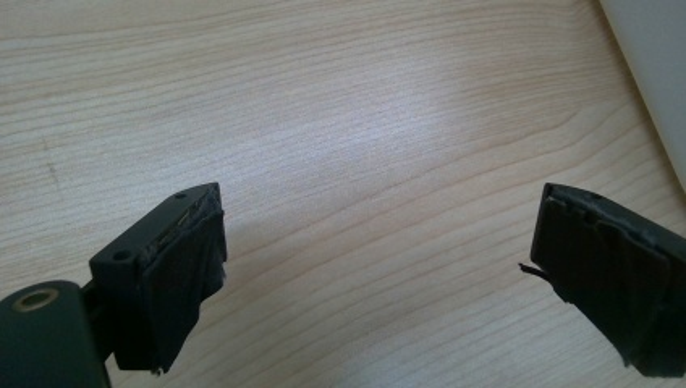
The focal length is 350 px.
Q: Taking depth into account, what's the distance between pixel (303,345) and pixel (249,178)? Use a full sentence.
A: The distance of pixel (303,345) from pixel (249,178) is about 6.4 cm.
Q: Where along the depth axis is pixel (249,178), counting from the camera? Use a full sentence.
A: Pixel (249,178) lies at roughly 13.0 cm from the camera.
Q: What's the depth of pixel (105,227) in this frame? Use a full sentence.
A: The distance from the camera to pixel (105,227) is 12.1 cm.
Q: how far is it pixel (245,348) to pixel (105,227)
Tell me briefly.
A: Straight-line distance, pixel (245,348) to pixel (105,227): 6.4 cm.
